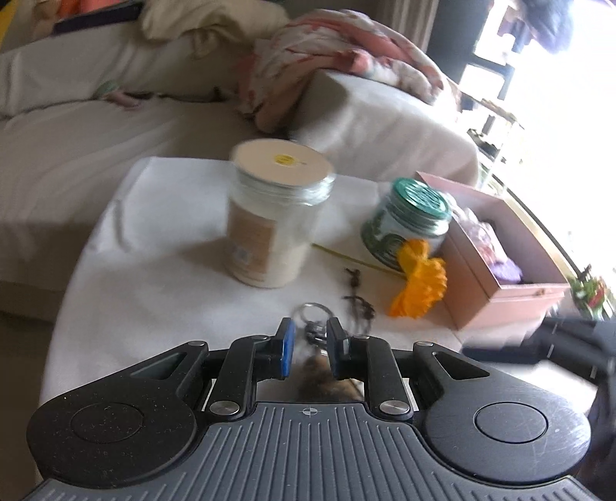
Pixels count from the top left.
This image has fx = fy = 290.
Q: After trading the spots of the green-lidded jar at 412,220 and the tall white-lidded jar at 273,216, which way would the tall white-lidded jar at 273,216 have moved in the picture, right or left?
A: Right
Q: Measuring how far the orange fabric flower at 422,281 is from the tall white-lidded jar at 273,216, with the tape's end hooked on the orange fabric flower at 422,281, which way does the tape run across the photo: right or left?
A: Left
